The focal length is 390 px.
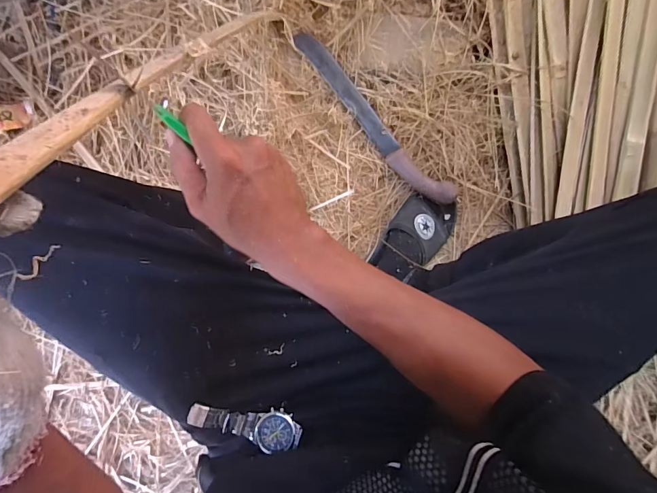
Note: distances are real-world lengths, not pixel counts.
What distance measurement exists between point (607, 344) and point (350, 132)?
0.498 m

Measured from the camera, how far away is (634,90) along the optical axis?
58.9 cm

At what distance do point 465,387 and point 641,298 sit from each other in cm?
23.8

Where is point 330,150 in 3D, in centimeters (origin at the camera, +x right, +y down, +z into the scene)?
(0.4, -17.5, 71.1)

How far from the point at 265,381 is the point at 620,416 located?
0.677 metres

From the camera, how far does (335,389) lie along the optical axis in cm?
38.0

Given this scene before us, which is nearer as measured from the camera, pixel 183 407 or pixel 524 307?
pixel 183 407

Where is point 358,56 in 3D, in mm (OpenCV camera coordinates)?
(52, -331, 676)

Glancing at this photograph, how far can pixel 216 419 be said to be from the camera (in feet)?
1.228

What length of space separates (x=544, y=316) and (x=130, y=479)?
0.771m

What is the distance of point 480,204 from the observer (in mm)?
709

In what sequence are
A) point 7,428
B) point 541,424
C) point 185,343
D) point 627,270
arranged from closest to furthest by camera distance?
point 7,428, point 541,424, point 185,343, point 627,270

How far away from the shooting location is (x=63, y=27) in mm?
749

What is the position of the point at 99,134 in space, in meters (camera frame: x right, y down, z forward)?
(-0.445, -0.218, 0.754)

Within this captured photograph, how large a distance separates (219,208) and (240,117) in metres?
0.512

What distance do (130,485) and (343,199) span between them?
2.188 ft

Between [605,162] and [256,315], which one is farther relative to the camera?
[605,162]

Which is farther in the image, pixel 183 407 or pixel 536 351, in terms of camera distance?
pixel 536 351

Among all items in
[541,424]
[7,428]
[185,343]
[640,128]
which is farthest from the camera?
[640,128]

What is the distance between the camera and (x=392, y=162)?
0.686 metres

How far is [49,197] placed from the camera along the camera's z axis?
0.309 metres

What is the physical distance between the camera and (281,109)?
71.9 centimetres

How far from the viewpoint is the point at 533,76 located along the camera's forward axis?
2.081 ft
